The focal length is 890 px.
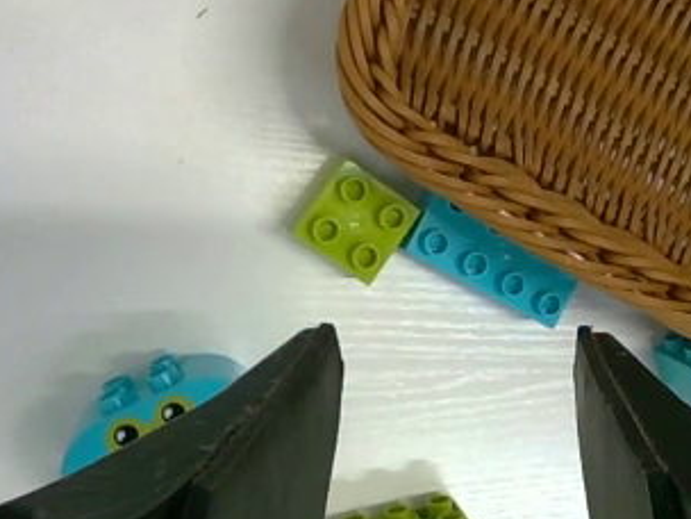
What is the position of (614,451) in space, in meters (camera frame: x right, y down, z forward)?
(0.032, 0.023, 0.102)

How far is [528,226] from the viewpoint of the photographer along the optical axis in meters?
0.265

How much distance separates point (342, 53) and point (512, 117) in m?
0.087

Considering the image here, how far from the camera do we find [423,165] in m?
0.256

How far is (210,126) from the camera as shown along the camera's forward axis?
30.6cm

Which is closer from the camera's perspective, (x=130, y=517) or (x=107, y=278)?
(x=130, y=517)

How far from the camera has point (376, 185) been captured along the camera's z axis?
0.298 meters

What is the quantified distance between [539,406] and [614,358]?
223 millimetres

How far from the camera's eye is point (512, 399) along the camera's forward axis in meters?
0.338

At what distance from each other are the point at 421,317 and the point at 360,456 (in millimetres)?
56

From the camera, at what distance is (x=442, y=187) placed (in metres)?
0.260

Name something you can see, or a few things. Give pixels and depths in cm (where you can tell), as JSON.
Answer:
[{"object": "tray", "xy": [442, 124]}, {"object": "lime lego", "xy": [358, 219], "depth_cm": 29.8}, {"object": "blue lego", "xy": [487, 262], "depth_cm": 30.4}]

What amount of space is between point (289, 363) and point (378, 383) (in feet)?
0.662

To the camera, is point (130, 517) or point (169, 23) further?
point (169, 23)

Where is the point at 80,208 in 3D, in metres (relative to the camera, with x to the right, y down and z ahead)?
(-0.084, -0.017, 0.304)

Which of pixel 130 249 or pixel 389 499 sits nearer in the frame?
pixel 130 249

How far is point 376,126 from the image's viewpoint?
0.254 meters

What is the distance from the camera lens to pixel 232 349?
12.54 inches
